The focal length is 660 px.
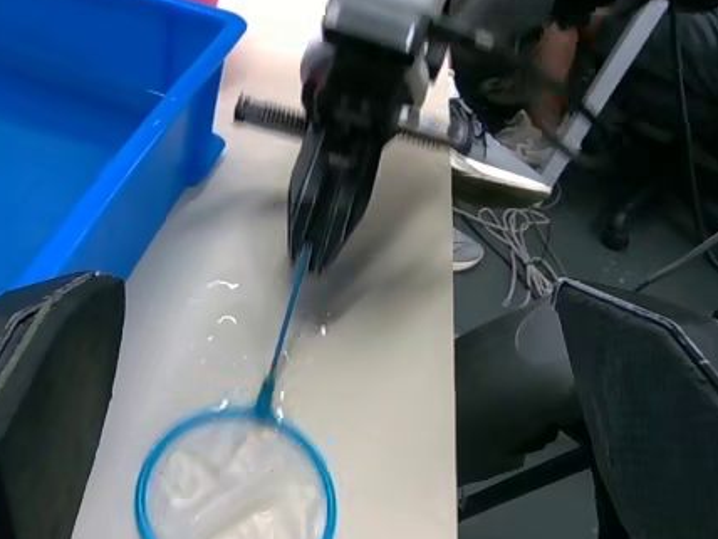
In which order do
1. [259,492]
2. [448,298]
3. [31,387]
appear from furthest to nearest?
[448,298] → [259,492] → [31,387]

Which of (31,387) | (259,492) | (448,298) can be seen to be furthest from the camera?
(448,298)

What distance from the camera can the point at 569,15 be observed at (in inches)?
14.10

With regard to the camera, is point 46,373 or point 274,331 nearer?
point 46,373

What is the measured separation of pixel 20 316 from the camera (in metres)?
0.070

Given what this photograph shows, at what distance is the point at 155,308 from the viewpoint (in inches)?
11.76

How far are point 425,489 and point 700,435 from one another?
0.698ft

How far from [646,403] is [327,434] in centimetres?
21.0

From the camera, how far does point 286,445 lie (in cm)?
26.6

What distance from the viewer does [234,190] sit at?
1.202ft

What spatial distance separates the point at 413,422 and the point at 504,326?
0.203 metres

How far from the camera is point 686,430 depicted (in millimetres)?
70

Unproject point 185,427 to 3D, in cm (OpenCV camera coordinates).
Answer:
(-7.0, 6.3, 26.0)

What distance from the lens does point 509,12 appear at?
0.328 metres

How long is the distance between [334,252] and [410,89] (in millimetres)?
83

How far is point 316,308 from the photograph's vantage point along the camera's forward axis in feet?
1.056

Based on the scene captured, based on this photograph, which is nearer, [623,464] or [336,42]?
[623,464]

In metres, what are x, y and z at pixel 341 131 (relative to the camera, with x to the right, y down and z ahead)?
(-0.009, -0.063, 0.298)

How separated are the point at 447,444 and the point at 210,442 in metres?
0.100

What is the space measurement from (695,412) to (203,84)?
262 millimetres

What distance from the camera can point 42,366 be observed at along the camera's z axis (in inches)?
2.56

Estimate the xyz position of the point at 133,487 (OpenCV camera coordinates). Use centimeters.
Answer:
(-8.3, 8.0, 23.9)
